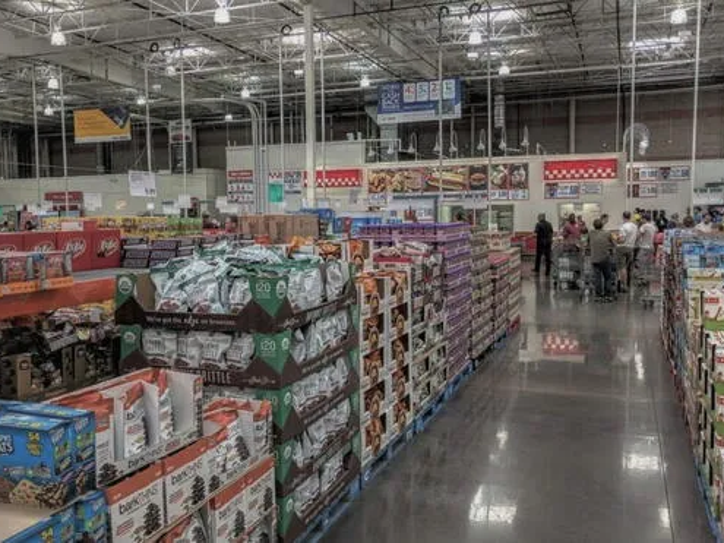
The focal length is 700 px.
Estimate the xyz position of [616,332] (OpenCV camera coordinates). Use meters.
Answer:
(3.95, 0.96, 11.10)

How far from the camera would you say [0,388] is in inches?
129

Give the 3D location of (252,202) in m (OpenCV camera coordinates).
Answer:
(-3.61, -2.26, 22.88)

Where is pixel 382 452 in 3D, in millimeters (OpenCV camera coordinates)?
(155, 1388, 5380)

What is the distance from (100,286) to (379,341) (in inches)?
83.5

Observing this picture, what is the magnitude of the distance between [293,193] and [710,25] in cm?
1254

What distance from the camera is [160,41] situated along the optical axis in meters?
17.4

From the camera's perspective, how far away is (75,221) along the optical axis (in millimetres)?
13732

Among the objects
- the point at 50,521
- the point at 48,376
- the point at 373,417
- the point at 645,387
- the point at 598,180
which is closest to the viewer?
the point at 50,521

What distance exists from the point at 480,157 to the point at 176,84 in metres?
10.1

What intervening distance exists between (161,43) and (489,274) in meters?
12.2

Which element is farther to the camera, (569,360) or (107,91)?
(107,91)

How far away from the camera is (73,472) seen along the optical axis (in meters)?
2.26

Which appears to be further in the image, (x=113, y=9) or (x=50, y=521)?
(x=113, y=9)

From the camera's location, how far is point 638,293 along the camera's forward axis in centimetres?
1609

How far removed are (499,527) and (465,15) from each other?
1266cm

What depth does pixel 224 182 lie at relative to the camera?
27951mm

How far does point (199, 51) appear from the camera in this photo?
18759mm

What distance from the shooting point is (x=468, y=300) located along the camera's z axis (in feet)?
26.7

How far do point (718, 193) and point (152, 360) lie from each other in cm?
2055

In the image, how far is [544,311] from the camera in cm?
1340

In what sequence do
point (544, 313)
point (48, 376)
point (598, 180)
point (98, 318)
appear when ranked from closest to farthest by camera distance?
point (48, 376) < point (98, 318) < point (544, 313) < point (598, 180)

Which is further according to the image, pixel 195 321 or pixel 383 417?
pixel 383 417
